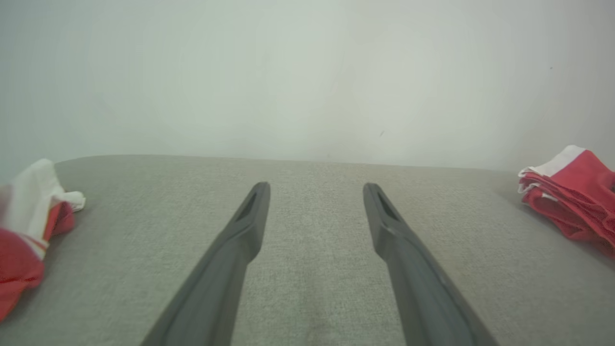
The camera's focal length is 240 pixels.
(1) Distance, point (103, 92) to the white wall at (307, 72)?
Solution: around 402 mm
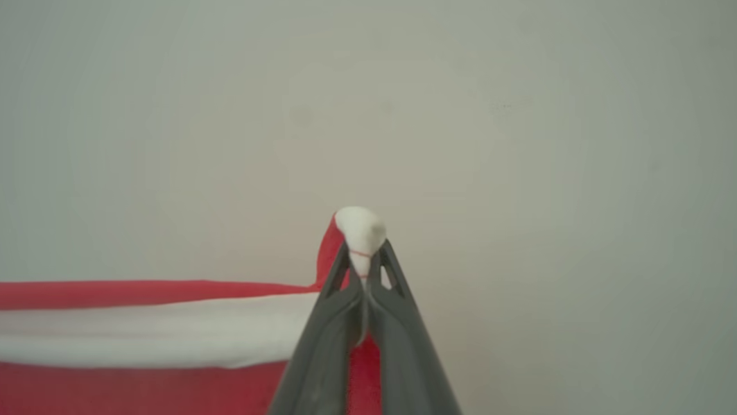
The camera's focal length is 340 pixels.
(2) Distance, point (572, 191) to point (567, 184)?
Solution: around 7 mm
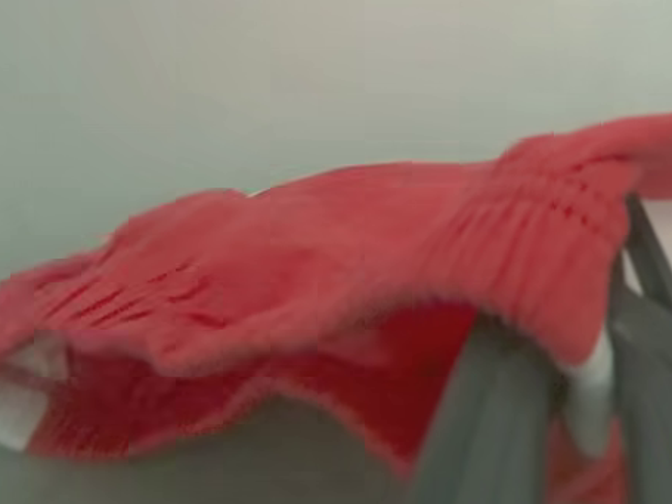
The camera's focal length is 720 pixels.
(3) Distance, point (90, 9) to point (483, 37)?
Solution: around 209 mm
